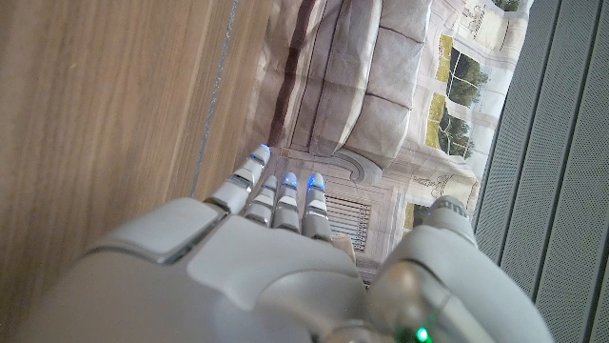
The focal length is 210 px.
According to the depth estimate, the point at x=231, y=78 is 0.419m from the camera.
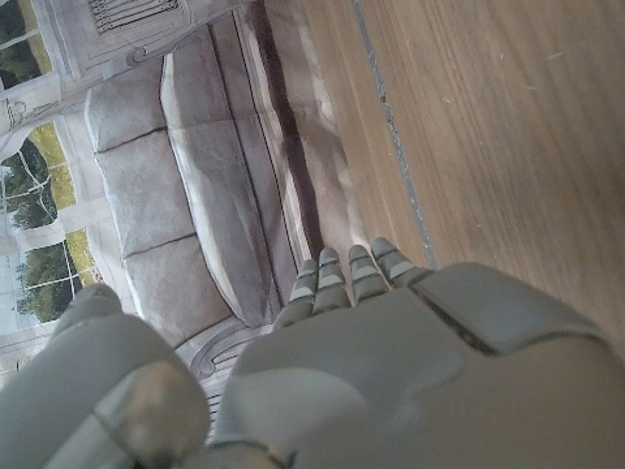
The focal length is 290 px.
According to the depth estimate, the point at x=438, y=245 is 0.275m from the camera.
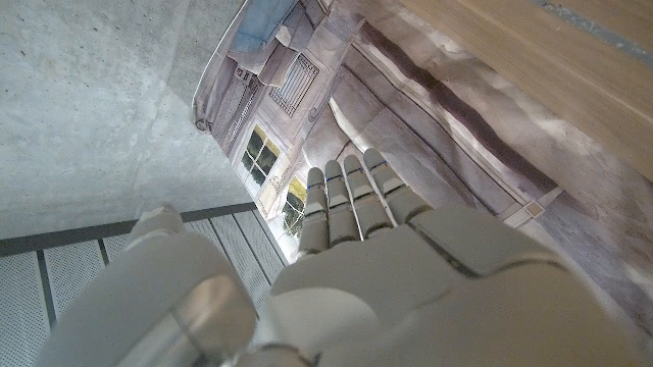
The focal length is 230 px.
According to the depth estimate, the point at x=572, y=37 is 0.264m from the camera.
